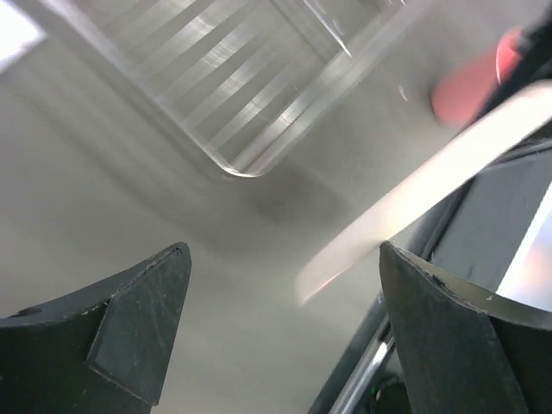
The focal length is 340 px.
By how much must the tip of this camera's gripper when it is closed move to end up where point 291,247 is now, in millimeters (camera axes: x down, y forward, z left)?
(24, 222, -11)

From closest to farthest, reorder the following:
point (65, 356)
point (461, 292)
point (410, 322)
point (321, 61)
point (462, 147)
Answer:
point (65, 356) < point (461, 292) < point (410, 322) < point (462, 147) < point (321, 61)

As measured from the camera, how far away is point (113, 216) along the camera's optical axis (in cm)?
31.6

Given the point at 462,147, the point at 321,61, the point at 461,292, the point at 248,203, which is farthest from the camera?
the point at 321,61

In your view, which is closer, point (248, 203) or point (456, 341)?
point (456, 341)

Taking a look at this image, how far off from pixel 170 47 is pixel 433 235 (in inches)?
15.15

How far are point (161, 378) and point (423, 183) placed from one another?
0.133 m

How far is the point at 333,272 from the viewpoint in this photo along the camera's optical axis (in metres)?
0.164

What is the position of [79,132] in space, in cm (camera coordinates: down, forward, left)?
(-7.0, 30.9, 18.6)

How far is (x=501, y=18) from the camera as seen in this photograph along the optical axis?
484 mm

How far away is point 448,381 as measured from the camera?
3.33 inches

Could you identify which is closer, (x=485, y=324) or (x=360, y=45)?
(x=485, y=324)

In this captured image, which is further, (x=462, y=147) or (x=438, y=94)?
(x=438, y=94)

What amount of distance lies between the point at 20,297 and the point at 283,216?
0.253 meters

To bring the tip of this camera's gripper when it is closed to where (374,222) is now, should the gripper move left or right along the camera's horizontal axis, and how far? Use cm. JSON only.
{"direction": "right", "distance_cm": 4.4}

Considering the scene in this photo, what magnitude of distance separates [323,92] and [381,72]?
0.290 feet

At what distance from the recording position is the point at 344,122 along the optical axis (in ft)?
1.305

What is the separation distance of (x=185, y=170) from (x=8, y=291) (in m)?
0.186

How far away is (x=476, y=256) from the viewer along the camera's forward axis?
448mm

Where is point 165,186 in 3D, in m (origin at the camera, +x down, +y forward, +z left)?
(-0.021, 0.332, 0.114)

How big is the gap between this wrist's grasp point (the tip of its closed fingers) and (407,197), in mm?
63

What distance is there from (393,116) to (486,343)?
0.393 metres

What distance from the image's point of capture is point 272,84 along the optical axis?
1.216ft

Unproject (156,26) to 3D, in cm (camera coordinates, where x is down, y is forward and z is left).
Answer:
(-18.1, 33.4, 12.4)

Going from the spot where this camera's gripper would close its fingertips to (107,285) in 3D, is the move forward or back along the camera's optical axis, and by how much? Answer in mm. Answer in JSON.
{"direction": "back", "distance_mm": 54}

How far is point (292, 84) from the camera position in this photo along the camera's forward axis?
0.378 m

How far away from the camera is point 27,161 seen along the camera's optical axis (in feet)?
0.969
